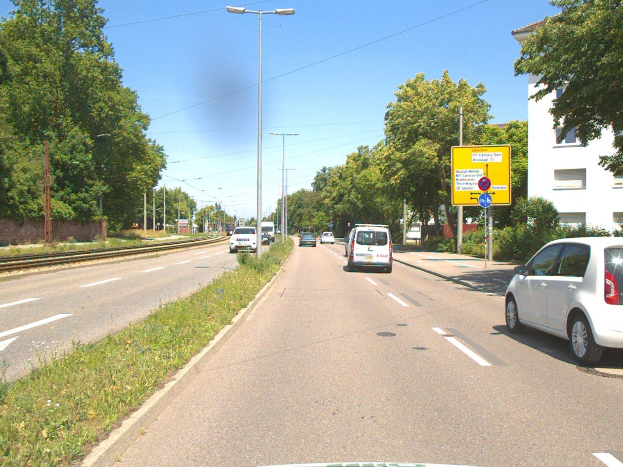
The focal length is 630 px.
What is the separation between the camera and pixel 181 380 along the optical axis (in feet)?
19.5

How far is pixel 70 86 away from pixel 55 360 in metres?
64.1

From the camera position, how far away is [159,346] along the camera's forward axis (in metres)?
7.24

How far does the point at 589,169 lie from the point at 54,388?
129ft

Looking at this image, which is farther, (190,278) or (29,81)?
(29,81)

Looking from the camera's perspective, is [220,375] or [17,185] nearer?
[220,375]

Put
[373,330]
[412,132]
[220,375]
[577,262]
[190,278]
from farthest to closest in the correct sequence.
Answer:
[412,132]
[190,278]
[373,330]
[577,262]
[220,375]

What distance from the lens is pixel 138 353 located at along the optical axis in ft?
22.1

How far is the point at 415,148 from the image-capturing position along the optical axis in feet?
143

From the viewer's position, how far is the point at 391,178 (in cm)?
4473

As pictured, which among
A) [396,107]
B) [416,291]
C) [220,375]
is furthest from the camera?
[396,107]

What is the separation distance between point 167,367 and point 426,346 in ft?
12.2

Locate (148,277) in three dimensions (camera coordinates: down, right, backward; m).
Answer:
(1.31, -5.08, -19.93)

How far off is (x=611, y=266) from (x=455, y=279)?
15.0 meters

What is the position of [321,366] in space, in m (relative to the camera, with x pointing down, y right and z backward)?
(1.41, 0.12, -7.00)

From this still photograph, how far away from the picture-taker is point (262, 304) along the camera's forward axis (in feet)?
42.3

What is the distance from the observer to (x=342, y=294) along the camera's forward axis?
49.0ft

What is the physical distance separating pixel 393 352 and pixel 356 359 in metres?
0.69

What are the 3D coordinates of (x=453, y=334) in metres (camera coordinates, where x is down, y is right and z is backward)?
(1.44, 2.13, -9.31)

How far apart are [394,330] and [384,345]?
1399 millimetres

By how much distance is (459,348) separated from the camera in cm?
817

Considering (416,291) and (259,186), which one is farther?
(259,186)

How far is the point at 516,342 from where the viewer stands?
8654 millimetres
